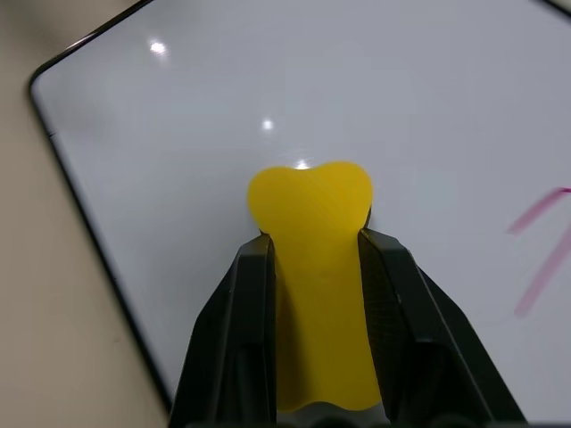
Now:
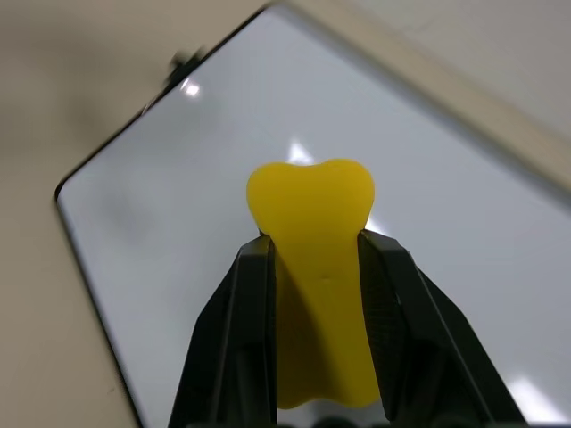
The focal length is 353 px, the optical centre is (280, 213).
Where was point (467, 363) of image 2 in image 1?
on the gripper
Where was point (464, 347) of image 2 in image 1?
on the gripper
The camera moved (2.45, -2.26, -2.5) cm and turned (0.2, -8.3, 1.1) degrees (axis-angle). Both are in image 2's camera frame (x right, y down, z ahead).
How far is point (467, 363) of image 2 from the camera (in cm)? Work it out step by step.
Match in image 1: it moves with the camera, so can't triangulate
Depth: about 6.0 cm
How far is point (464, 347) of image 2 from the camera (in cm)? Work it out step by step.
Match in image 1: it moves with the camera, so can't triangulate
Depth: about 6.2 cm
